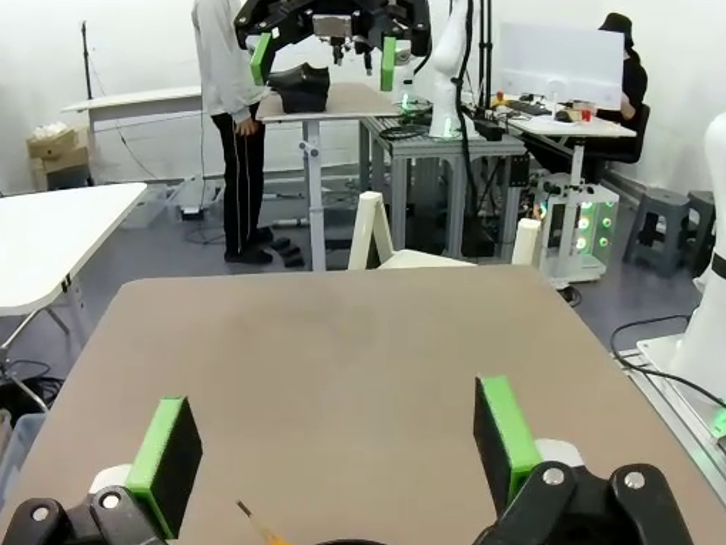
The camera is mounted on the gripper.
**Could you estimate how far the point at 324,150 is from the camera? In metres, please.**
3.820

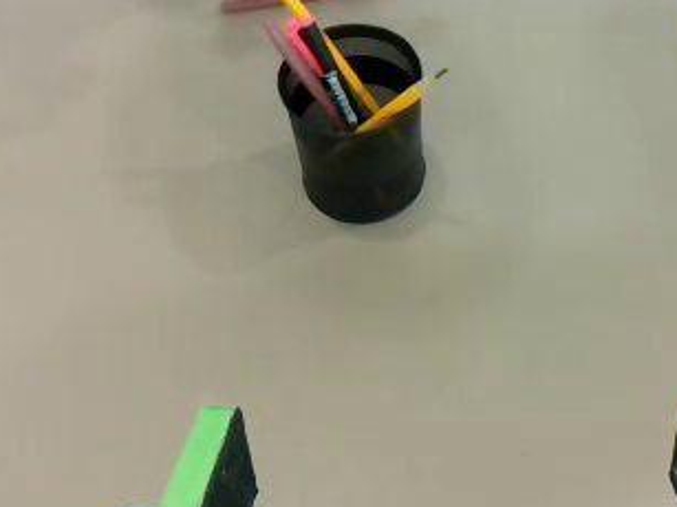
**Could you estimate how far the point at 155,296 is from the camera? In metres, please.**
0.506

